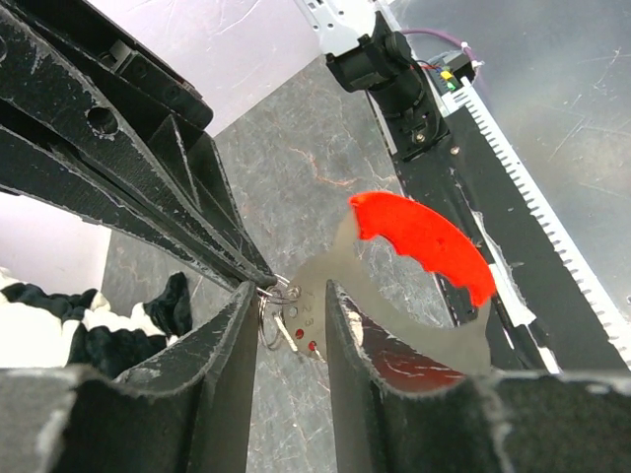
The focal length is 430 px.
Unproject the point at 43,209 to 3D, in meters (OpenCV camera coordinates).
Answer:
(-0.620, -0.062, 0.938)

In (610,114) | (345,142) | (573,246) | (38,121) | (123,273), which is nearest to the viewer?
(38,121)

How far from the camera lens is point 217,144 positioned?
2.959ft

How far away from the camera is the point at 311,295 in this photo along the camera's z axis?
16.7cm

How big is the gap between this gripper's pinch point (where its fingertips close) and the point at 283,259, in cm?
48.0

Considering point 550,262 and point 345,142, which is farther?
point 345,142

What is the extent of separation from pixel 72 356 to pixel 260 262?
19.64 inches

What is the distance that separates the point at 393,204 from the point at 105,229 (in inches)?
40.73

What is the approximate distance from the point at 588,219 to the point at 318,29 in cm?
34.2

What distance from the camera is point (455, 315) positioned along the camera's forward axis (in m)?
0.44

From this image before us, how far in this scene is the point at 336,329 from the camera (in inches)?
4.05

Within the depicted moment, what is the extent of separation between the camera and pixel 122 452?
0.04 meters

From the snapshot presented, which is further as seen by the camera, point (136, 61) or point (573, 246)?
point (573, 246)

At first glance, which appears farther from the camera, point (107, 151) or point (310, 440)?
point (310, 440)

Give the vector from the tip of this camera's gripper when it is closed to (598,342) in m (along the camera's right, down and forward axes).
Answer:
(0.242, 0.069, 0.210)

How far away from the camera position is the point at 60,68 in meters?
0.12

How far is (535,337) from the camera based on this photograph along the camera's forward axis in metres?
0.39

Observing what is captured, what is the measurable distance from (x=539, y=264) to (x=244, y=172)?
53.5 cm

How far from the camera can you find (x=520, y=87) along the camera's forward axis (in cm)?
51.8

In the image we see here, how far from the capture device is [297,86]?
0.82m

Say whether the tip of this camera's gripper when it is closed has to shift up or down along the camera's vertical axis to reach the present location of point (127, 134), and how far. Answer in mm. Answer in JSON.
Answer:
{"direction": "up", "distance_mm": 51}

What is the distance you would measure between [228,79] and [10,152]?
0.81 m

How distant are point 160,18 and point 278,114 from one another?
27.4 centimetres

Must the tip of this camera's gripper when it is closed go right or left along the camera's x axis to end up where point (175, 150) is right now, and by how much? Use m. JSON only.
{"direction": "left", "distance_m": 0.046}

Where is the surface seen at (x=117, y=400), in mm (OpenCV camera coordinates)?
(-18, 15, 37)

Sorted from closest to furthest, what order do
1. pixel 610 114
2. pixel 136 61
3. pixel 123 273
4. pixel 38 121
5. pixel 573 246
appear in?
1. pixel 38 121
2. pixel 136 61
3. pixel 573 246
4. pixel 610 114
5. pixel 123 273

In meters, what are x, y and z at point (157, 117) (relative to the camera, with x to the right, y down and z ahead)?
(-0.063, -0.047, 0.166)
